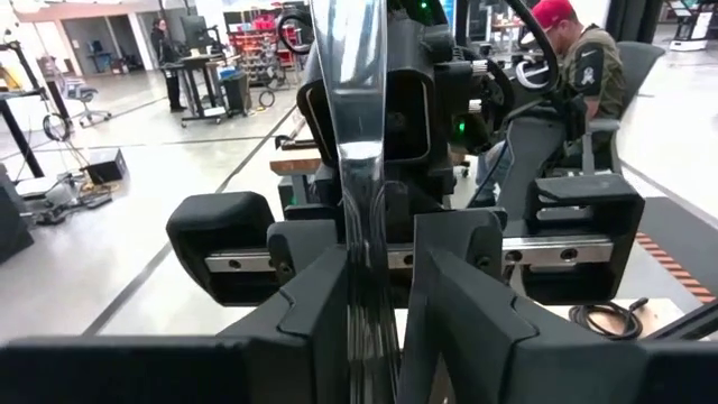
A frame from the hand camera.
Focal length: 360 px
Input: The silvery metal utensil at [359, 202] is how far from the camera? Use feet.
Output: 0.3 feet
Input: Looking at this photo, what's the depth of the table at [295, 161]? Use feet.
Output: 5.1 feet
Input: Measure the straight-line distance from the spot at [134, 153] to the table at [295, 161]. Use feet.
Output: 13.6 feet
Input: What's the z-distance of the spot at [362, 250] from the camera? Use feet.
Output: 0.3 feet
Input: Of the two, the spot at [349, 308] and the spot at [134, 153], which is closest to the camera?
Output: the spot at [349, 308]
